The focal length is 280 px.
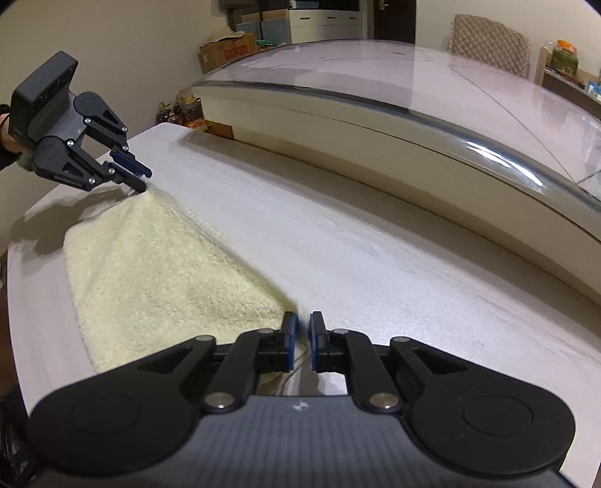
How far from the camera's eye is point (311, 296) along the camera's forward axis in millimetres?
200

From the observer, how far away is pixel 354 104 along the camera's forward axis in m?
0.219

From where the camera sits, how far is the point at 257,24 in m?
1.872

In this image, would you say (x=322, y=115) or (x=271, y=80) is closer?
(x=322, y=115)

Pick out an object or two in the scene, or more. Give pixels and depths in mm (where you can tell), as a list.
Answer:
- quilted chair (488, 41)
- large glass-topped table (432, 86)
- work table (376, 263): 216 mm

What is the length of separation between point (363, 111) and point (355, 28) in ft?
10.389

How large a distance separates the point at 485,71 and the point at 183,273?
69.8 cm

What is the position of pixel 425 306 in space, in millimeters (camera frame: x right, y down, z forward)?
(86, 38, 186)

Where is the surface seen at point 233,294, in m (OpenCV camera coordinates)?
(-0.053, 0.030, 0.199)

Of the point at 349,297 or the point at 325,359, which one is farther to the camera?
the point at 349,297

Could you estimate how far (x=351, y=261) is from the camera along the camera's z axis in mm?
219

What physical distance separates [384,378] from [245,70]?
0.451 m

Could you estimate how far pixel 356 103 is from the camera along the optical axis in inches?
8.67

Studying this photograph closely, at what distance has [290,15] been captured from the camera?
1737mm

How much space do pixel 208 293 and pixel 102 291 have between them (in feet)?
0.366

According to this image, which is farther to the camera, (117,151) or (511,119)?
(117,151)

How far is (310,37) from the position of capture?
2.013 m

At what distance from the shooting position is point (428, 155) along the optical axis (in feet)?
0.650
